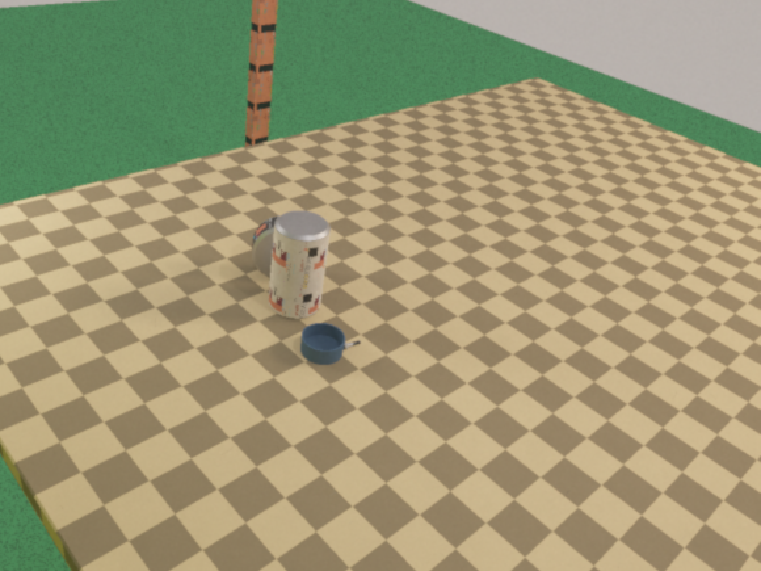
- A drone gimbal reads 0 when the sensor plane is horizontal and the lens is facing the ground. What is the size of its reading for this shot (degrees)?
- Roughly 55°.
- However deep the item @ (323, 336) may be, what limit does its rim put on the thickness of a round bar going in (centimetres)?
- Roughly 4.8 cm.
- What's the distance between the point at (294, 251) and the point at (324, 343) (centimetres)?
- Roughly 11.6 cm.
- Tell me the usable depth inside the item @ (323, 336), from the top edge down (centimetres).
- Roughly 1.7 cm.
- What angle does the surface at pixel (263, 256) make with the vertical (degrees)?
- Roughly 0°.
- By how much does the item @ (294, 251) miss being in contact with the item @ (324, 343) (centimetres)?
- Roughly 3.3 cm.
